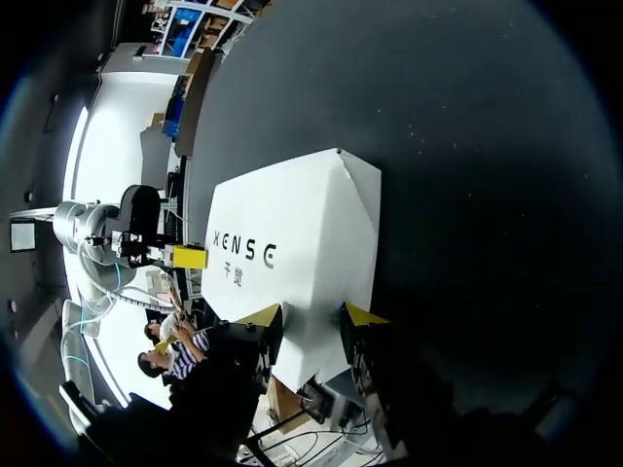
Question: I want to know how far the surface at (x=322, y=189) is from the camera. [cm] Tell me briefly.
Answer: Approximately 10.1cm.

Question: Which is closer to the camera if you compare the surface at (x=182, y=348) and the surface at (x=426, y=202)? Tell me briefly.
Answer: Looks like the surface at (x=426, y=202).

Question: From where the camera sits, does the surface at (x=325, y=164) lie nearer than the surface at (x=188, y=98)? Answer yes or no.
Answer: yes

